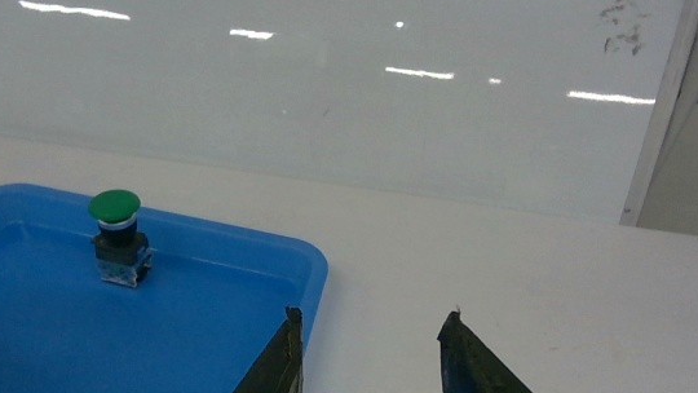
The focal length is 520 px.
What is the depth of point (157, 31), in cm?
57.8
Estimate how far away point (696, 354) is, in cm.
43.3
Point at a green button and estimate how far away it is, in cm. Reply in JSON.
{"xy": [115, 206], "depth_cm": 39.4}
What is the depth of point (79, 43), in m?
0.590
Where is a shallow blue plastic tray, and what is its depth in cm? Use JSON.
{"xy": [82, 384], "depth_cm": 35.3}
